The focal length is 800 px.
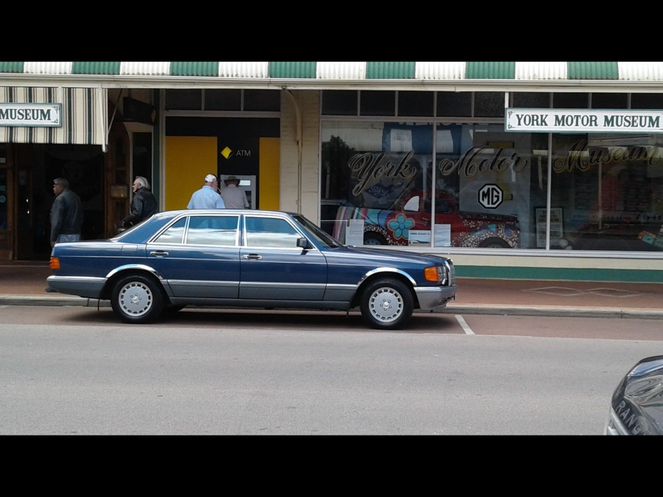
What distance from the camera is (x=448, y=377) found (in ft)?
24.9

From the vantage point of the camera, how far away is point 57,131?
13406 millimetres

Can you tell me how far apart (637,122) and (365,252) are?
5.59 meters

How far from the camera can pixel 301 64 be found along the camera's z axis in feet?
42.9

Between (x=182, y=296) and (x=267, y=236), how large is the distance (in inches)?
53.3

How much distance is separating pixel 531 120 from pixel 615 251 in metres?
4.07

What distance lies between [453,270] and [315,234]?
1927 mm

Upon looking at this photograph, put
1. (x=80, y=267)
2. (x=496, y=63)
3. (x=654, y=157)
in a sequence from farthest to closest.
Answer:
(x=654, y=157) → (x=496, y=63) → (x=80, y=267)

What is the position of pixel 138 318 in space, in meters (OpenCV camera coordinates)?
(-2.52, 0.92, 10.41)

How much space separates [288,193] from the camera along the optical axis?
16125 millimetres

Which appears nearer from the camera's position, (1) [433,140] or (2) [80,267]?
(2) [80,267]

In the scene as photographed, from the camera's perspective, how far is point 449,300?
11.3 metres

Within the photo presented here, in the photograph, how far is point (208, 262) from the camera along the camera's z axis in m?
10.3

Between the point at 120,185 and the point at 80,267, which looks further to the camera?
the point at 120,185

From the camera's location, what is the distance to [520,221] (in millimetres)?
15906

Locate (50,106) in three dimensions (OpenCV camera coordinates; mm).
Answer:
(-4698, -2377, 13297)

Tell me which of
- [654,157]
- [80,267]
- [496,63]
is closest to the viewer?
[80,267]

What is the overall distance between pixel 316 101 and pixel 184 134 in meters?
2.80

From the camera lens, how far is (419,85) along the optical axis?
13.1 meters

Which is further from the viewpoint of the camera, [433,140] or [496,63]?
[433,140]

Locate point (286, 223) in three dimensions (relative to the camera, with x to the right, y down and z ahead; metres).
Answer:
(-0.59, -0.33, 10.46)

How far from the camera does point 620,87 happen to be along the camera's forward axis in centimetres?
1288

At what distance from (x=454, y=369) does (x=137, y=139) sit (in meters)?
10.6
